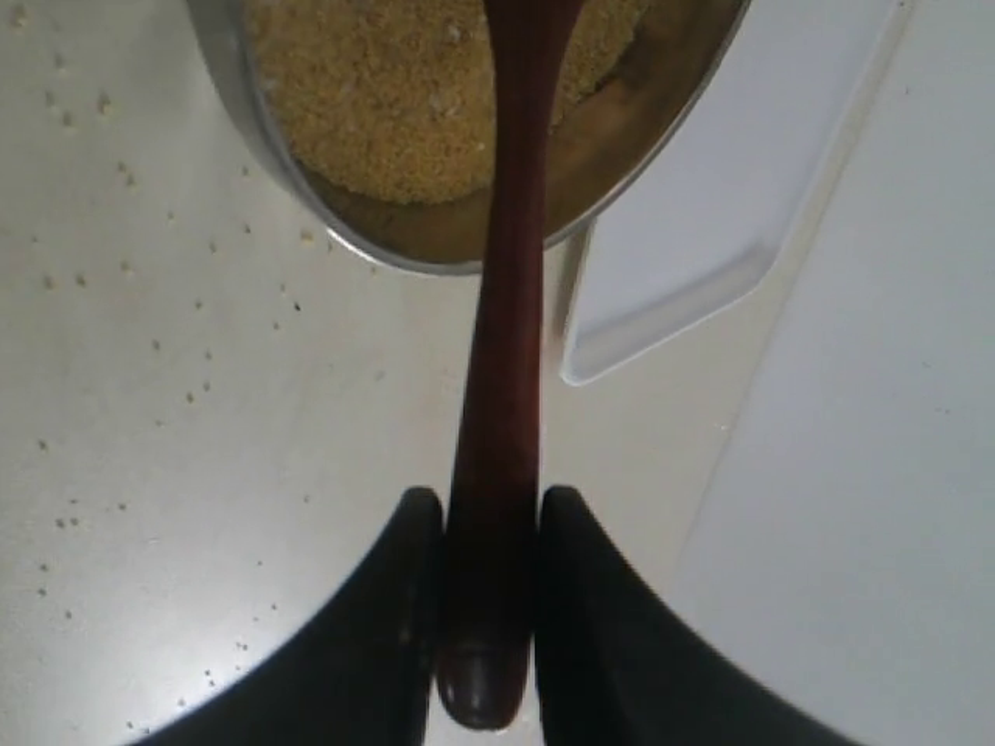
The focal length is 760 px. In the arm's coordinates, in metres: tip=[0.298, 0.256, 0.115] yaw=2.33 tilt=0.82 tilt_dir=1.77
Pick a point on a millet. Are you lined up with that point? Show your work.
Millet: at (373, 92)
Going straight down, the gripper lands at: (142, 201)
Gap right in the picture ~ 0.039 m
Gap up in the picture ~ 0.034 m
Picture right, in the arm's axes = (cos(yaw), sin(yaw)) = (cos(2.33), sin(2.33)) = (-0.688, 0.725)
Picture up, in the arm's axes = (-sin(yaw), cos(yaw)) = (-0.725, -0.688)
Move = gap right * picture right + gap up * picture up = 0.039 * (-0.688, 0.725) + 0.034 * (-0.725, -0.688) = (-0.051, 0.005) m
Target = tip + move = (0.298, 0.256) + (-0.051, 0.005) = (0.247, 0.261) m
Length of the move = sqrt((-0.051)**2 + 0.005**2) = 0.051 m
Lined up (within 0.02 m)? 0.051 >= 0.02, so no
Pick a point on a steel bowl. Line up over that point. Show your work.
Steel bowl: at (321, 202)
Going straight down, the gripper lands at: (142, 201)
Gap right in the picture ~ 0.011 m
Gap up in the picture ~ 0.029 m
Picture right, in the arm's axes = (cos(yaw), sin(yaw)) = (cos(2.33), sin(2.33)) = (-0.688, 0.725)
Picture up, in the arm's axes = (-sin(yaw), cos(yaw)) = (-0.725, -0.688)
Move = gap right * picture right + gap up * picture up = 0.011 * (-0.688, 0.725) + 0.029 * (-0.725, -0.688) = (-0.029, -0.012) m
Target = tip + move = (0.298, 0.256) + (-0.029, -0.012) = (0.269, 0.244) m
Length of the move = sqrt((-0.029)**2 + (-0.012)**2) = 0.031 m
Lined up already (within 0.02 m)? 0.031 >= 0.02, so no
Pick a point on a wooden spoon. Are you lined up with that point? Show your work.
Wooden spoon: at (507, 310)
Going straight down, the gripper lands at: (142, 201)
Gap right in the picture ~ 0.014 m
Gap up in the picture ~ 0.032 m, ignoring height (the point only appears below the landing spot because of the viewpoint)
Picture right, in the arm's axes = (cos(yaw), sin(yaw)) = (cos(2.33), sin(2.33)) = (-0.688, 0.725)
Picture up, in the arm's axes = (-sin(yaw), cos(yaw)) = (-0.725, -0.688)
Move = gap right * picture right + gap up * picture up = 0.014 * (-0.688, 0.725) + 0.032 * (-0.725, -0.688) = (-0.033, -0.012) m
Target = tip + move = (0.298, 0.256) + (-0.033, -0.012) = (0.265, 0.244) m
Length of the move = sqrt((-0.033)**2 + (-0.012)**2) = 0.035 m
Lined up (within 0.02 m)? 0.035 >= 0.02, so no
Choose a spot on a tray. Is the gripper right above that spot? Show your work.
Tray: at (698, 233)
Going straight down, the gripper lands at: (142, 201)
Gap right in the picture ~ 0.257 m
Gap up in the picture ~ -0.124 m
Picture right, in the arm's axes = (cos(yaw), sin(yaw)) = (cos(2.33), sin(2.33)) = (-0.688, 0.725)
Picture up, in the arm's axes = (-sin(yaw), cos(yaw)) = (-0.725, -0.688)
Move = gap right * picture right + gap up * picture up = 0.257 * (-0.688, 0.725) + (-0.124) * (-0.725, -0.688) = (-0.087, 0.272) m
Target = tip + move = (0.298, 0.256) + (-0.087, 0.272) = (0.211, 0.528) m
Length of the move = sqrt((-0.087)**2 + 0.272**2) = 0.286 m
Lined up (within 0.02 m)? 0.286 >= 0.02, so no
